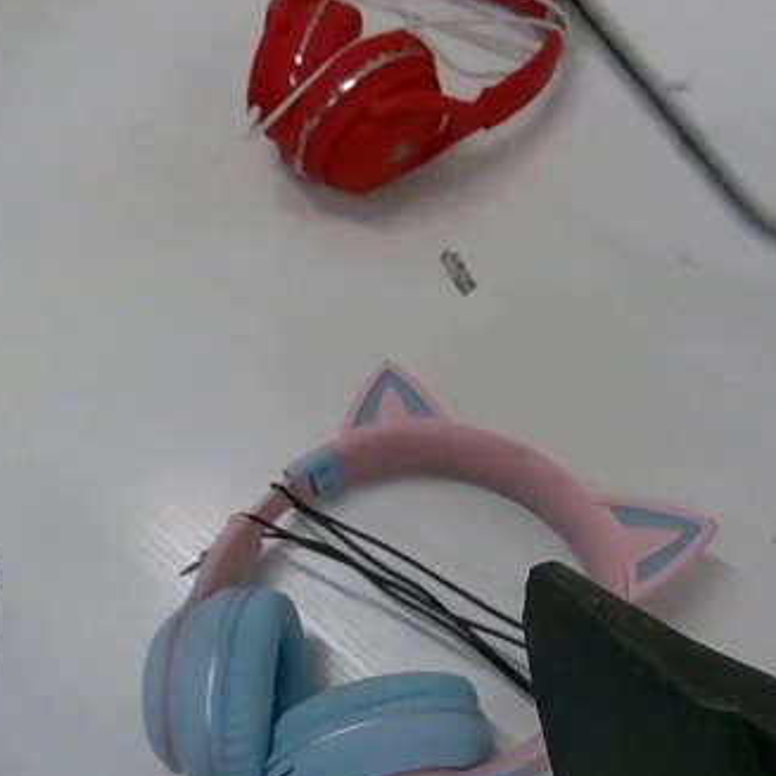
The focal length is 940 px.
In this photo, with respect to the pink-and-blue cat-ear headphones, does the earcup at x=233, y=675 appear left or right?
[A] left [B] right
[A] left

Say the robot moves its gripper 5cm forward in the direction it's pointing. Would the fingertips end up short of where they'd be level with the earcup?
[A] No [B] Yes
[B] Yes

